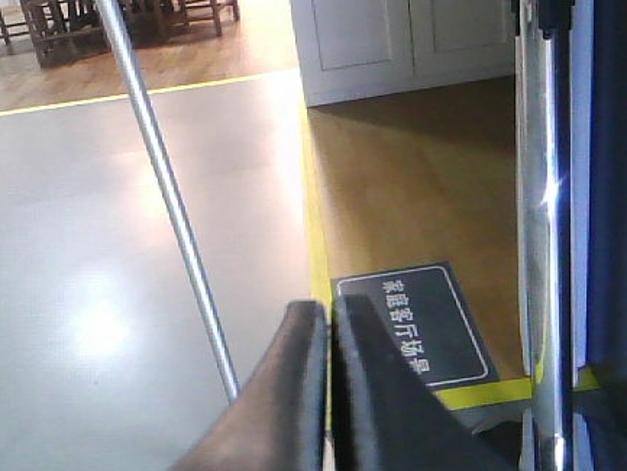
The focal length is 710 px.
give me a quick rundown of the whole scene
Indoor view past dark gripper fingers at the bottom, with a shiny grey floor on the left and a wood-look floor on the right, split by yellow lines. A dark floor sign with white Chinese characters lies on the wood-look area, and there are metal poles left and right plus a blue upright surface at the right edge. White cabinet-like panels and some wooden furniture legs are at the back.
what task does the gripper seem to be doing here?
No clear task, nothing visibly being handled
Measure point (x=592, y=65) to the grey floor seen at (x=54, y=283), straight line. Answer in cm. Leave out the unit.
155
Which of the grey floor seen at (x=54, y=283) and point (x=519, y=332) is at the greater distance from the camera?
grey floor seen at (x=54, y=283)
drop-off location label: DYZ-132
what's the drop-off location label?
The drop-off location label is DYZ-132.
